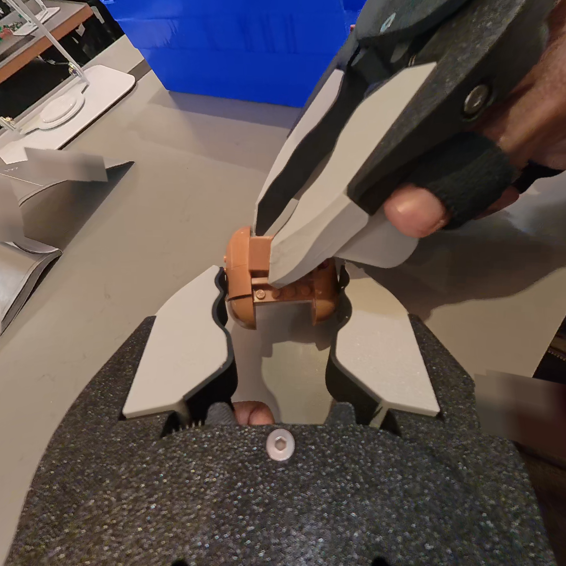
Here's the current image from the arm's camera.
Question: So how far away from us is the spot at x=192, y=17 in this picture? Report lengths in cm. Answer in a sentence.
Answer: Measured from the camera, the spot at x=192, y=17 is 22.3 centimeters away.

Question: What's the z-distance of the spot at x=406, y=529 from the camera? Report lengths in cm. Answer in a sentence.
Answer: The range from the camera to the spot at x=406, y=529 is 3.9 centimeters.

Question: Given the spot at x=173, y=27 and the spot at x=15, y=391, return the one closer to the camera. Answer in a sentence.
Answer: Between the spot at x=173, y=27 and the spot at x=15, y=391, the lens is nearest to the spot at x=15, y=391.

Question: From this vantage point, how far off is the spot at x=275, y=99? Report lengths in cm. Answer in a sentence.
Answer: The distance from the camera to the spot at x=275, y=99 is 26.5 centimeters.

